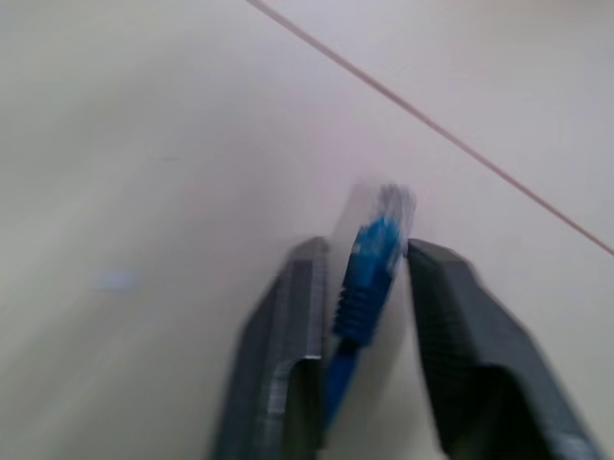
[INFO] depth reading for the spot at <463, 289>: 2.8 inches
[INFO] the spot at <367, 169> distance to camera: 4.5 inches
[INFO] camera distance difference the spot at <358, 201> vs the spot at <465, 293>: 1.5 inches
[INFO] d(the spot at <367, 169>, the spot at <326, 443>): 2.9 inches
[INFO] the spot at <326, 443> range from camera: 3.1 inches
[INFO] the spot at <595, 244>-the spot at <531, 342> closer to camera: the spot at <531, 342>
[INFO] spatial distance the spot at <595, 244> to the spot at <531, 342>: 3.8 inches
